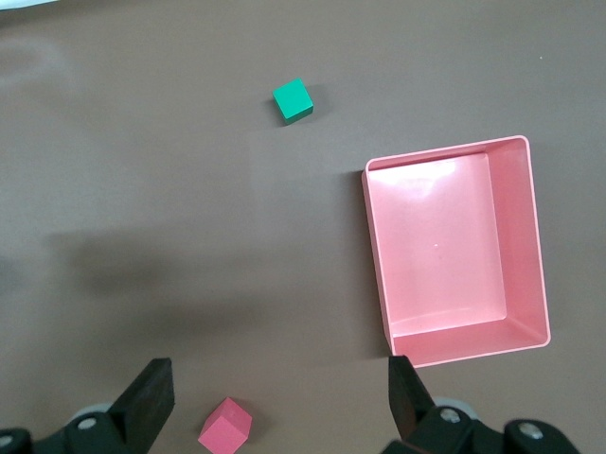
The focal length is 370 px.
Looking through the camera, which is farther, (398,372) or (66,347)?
(66,347)

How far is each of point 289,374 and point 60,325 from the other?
1.373 feet

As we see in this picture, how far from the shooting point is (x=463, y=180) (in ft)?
2.046

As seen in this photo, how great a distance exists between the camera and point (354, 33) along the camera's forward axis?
23.74 inches

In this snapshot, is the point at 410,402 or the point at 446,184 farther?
the point at 446,184

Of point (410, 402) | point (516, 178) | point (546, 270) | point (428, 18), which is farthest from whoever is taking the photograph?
point (546, 270)

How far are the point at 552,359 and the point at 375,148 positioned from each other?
19.57 inches

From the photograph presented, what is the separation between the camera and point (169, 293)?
64.3cm

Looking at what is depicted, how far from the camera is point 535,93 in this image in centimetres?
61.2

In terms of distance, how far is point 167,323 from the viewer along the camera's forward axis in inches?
25.51

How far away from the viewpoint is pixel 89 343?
65.1 centimetres

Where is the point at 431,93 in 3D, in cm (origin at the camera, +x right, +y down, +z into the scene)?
(21.2, -22.8, 61.2)

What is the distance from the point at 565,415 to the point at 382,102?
0.657 metres

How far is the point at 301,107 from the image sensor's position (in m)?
0.571

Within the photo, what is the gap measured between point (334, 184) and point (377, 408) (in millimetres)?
411

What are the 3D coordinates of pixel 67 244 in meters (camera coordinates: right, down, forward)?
(-0.415, 0.028, 0.634)

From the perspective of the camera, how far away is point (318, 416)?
0.664m
